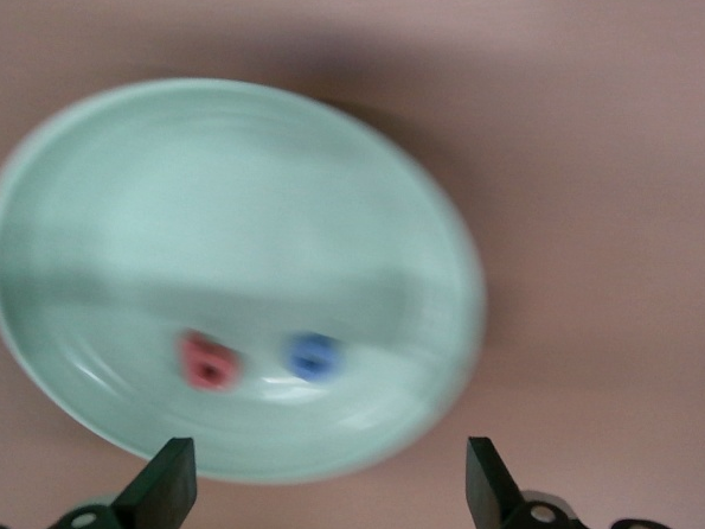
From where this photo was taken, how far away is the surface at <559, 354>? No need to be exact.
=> about 0.24 m
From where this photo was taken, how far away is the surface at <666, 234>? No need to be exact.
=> about 0.21 m
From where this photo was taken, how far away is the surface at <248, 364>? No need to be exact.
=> about 0.24 m
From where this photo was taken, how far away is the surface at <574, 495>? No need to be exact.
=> about 0.30 m
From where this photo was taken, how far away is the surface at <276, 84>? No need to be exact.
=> about 0.18 m
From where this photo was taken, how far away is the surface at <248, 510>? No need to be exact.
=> about 0.31 m
